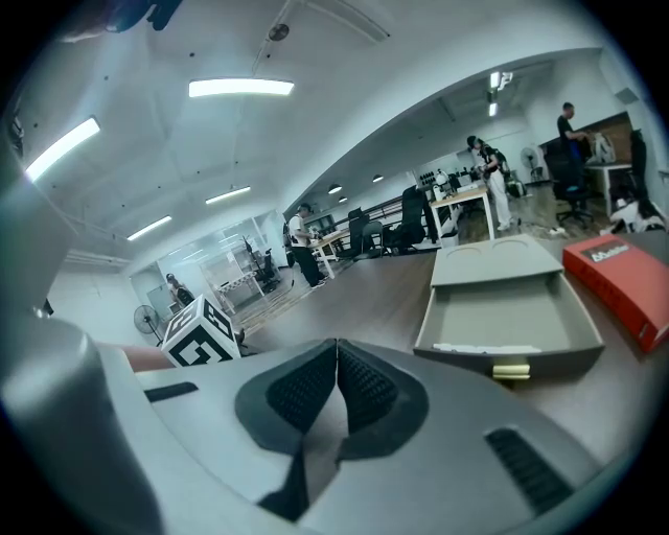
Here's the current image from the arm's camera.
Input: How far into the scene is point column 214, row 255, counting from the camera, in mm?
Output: 4126 mm.
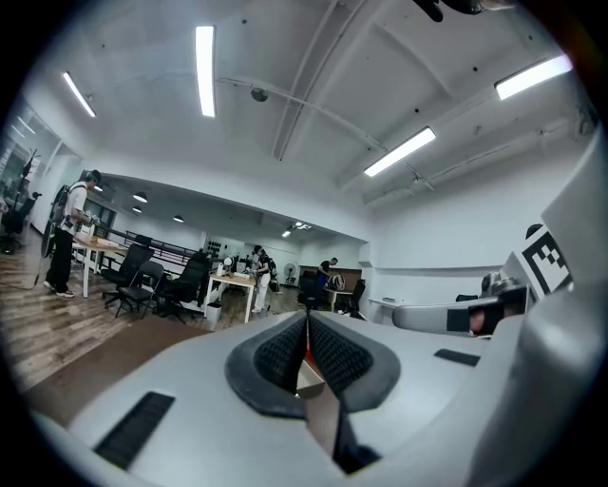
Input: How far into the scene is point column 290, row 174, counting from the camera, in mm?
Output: 2875 mm.
